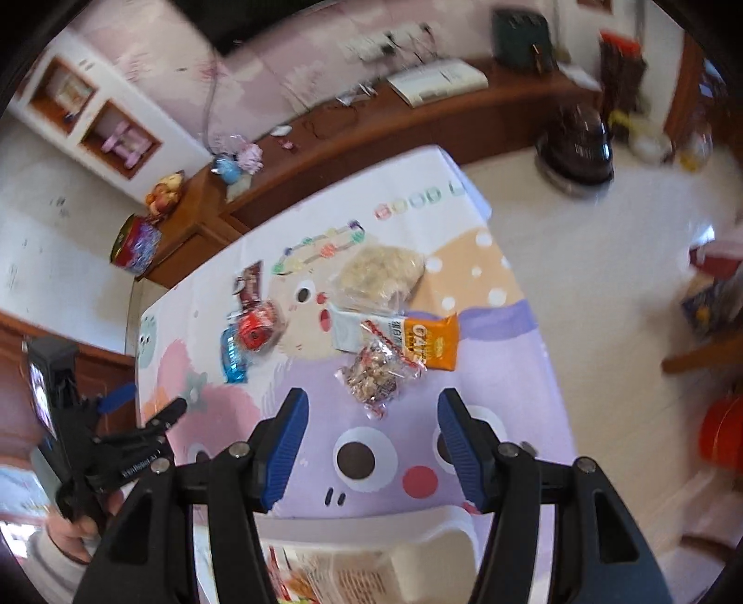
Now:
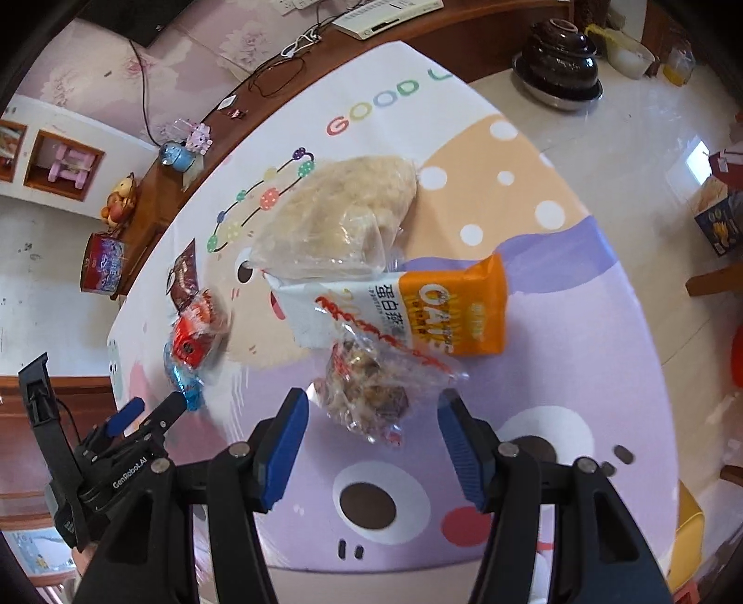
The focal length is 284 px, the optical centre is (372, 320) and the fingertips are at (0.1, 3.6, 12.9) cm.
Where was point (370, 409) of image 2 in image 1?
[375, 385]
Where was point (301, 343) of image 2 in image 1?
[338, 347]
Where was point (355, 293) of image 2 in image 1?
[381, 323]
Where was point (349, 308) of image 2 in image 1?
[375, 330]
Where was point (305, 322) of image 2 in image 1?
[345, 334]
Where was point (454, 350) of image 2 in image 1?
[426, 362]
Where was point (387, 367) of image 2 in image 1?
[390, 363]
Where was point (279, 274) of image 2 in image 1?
[338, 304]
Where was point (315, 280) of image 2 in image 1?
[358, 312]
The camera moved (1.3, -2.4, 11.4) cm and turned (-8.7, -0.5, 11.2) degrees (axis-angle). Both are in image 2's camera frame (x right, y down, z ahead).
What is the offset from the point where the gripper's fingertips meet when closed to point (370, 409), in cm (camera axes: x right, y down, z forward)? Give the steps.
In image 1: (375, 385)
Lens distortion: small
Without the rotation = (375, 385) rotated by (8.7, 0.5, -11.2) degrees = (386, 339)
Disparity in y = 339 - 409 = -70 px
Pixels from centre = 339 - 320 = 19 px
Depth = (focal length · move down - pixels from centre · move ahead) / disparity = (284 · (-2.4) - 19 · 11.4) / (-70) = (-681.6 - 216.6) / (-70) = -898.2 / (-70) = 12.8 cm
Right of the camera = (x - centre x) · depth / focal length = (370 - 372) · 12.8 / 284 = -0.1 cm
Down from the camera = (y - centre y) · depth / focal length = (409 - 320) · 12.8 / 284 = 4.0 cm
From the fingertips = (right, down, depth) - fingertips = (-0.1, 4.0, 12.8) - (0.1, 3.6, 12.9) = (-0.2, 0.4, -0.1) cm
If I closed now, would that point be between the fingertips? yes
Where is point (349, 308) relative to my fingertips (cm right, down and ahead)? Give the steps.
In image 1: (375, 330)
Lens distortion: small
Without the rotation = (375, 330) rotated by (8.7, 0.5, -11.2) degrees = (375, 286)
Disparity in x = 375 - 349 = 26 px
Pixels from centre = 375 - 372 = 3 px
Depth = (focal length · move right - pixels from centre · move ahead) / disparity = (284 · 1.3 - 3 · 11.4) / 26 = (369.2 - 34.2) / 26 = 335 / 26 = 12.9 cm
Right of the camera = (x - centre x) · depth / focal length = (349 - 372) · 12.9 / 284 = -1.0 cm
Down from the camera = (y - centre y) · depth / focal length = (308 - 320) · 12.9 / 284 = -0.5 cm
From the fingertips = (right, down, depth) - fingertips = (-1.0, -0.5, 12.9) - (0.1, 3.6, 12.9) = (-1.1, -4.1, 0.0) cm
If I closed now, would that point be between the fingertips? no
